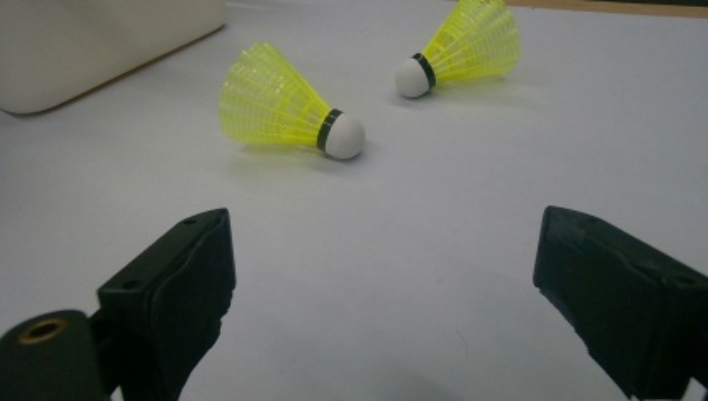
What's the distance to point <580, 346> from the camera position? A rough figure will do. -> 0.13 m
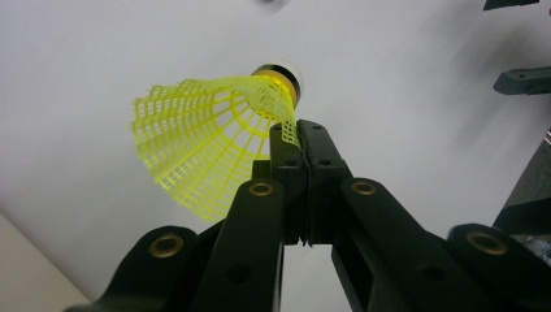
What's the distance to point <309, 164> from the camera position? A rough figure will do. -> 0.09 m
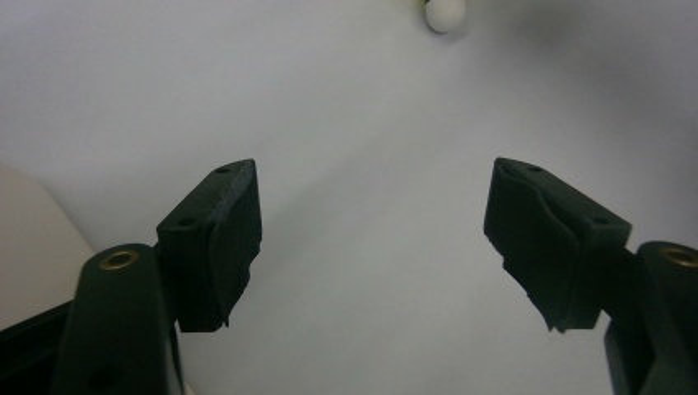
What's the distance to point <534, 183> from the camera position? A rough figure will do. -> 0.09 m
